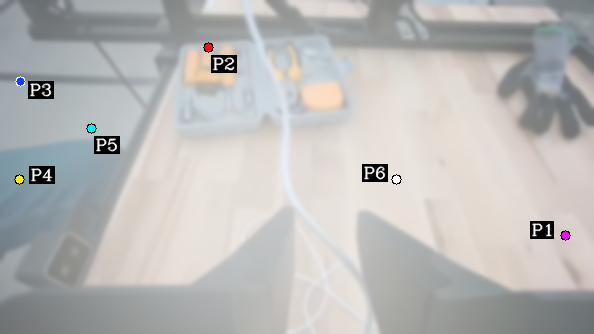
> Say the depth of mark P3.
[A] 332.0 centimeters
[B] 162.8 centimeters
[B] 162.8 centimeters
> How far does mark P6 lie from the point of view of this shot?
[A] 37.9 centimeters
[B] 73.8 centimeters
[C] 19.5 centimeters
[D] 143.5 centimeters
[A] 37.9 centimeters
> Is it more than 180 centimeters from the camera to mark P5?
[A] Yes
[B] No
[B] No
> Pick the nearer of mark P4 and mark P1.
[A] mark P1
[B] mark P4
[A] mark P1
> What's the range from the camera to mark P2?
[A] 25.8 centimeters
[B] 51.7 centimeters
[B] 51.7 centimeters
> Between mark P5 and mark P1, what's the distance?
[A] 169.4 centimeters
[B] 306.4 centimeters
[A] 169.4 centimeters
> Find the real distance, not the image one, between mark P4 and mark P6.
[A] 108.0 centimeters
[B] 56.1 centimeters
[B] 56.1 centimeters
